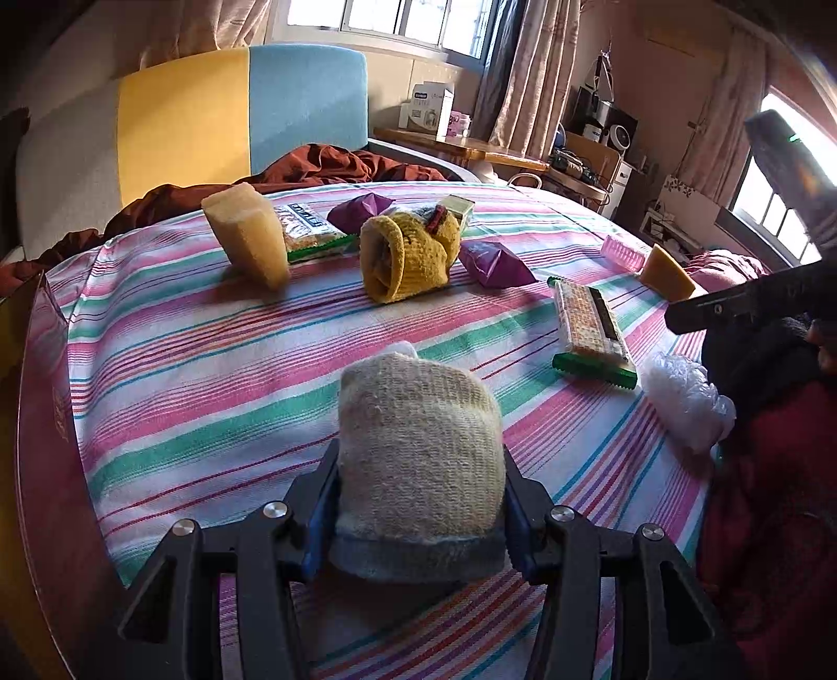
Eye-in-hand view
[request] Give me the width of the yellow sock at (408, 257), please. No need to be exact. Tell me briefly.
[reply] 0.07 metres or so.
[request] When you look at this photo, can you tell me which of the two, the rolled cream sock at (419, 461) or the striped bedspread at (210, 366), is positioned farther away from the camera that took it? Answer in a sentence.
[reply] The more distant is the striped bedspread.
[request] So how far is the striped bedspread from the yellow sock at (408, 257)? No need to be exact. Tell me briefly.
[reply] About 0.13 metres apart.
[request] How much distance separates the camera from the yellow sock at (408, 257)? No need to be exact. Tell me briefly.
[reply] Approximately 0.19 metres.
